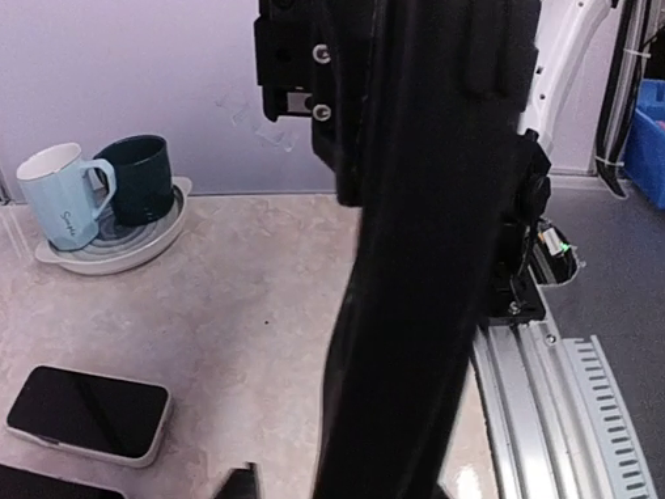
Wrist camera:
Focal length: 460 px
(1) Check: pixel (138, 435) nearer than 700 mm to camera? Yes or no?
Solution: Yes
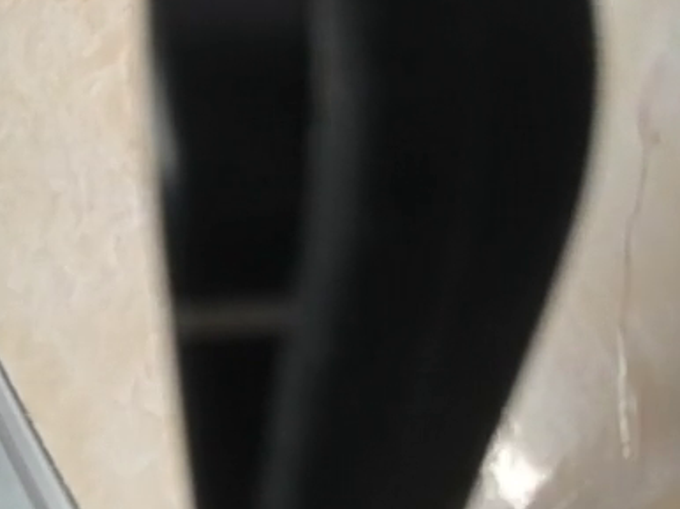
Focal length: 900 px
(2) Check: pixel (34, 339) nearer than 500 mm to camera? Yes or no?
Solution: Yes
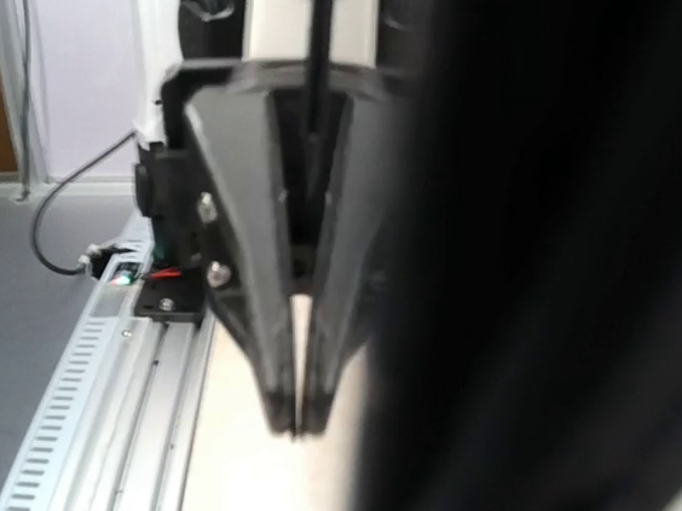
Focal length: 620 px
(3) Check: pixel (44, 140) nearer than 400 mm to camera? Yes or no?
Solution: No
